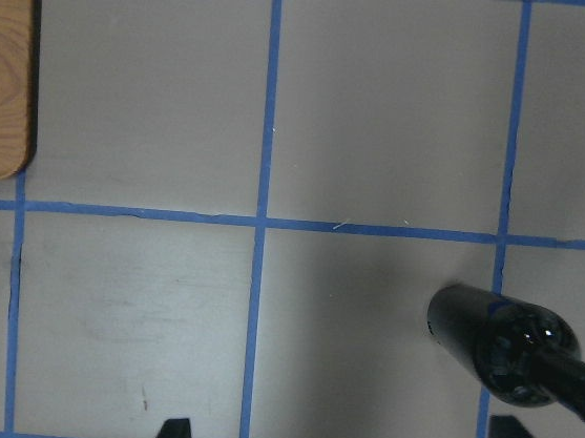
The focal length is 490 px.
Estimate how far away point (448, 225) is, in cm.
48.5
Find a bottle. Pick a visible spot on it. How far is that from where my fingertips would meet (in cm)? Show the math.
Where the fingertips would meet: at (336, 428), depth ≈ 16.0 cm
Bottle: at (512, 341), depth ≈ 32.4 cm
Ahead = object depth − fingertip depth = 32.4 − 16.0 = 16.4 cm
Right of the fingertips ≈ 12.9 cm
Down from the fingertips ≈ 0.2 cm
Straight-line distance = √(ahead² + right² + down²) = √(16.4² + 12.9² + 0.2²) = 20.9 cm
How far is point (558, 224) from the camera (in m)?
0.485
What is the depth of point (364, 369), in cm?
49.4
